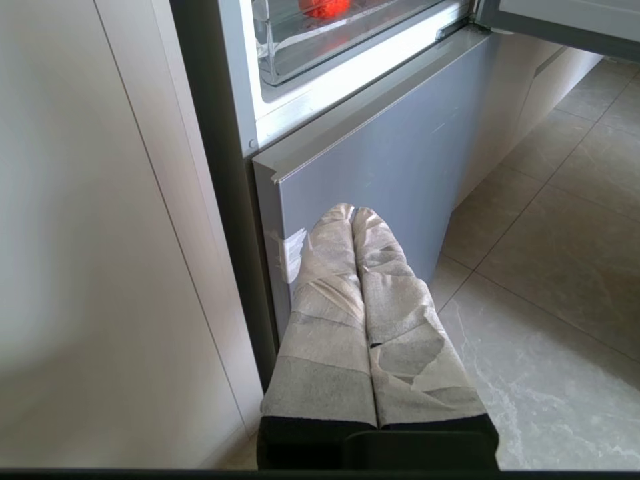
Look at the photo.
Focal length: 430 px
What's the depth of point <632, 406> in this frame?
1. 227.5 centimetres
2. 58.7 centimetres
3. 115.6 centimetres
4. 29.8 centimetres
3
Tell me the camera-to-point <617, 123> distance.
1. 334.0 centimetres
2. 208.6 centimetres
2
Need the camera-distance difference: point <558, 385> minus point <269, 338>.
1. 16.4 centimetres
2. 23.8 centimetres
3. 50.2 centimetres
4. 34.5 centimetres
4
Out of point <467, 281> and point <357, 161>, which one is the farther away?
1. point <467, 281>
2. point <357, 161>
1
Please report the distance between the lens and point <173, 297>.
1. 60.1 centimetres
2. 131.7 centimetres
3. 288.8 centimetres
1
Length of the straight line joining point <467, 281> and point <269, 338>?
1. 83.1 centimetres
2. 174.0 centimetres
1
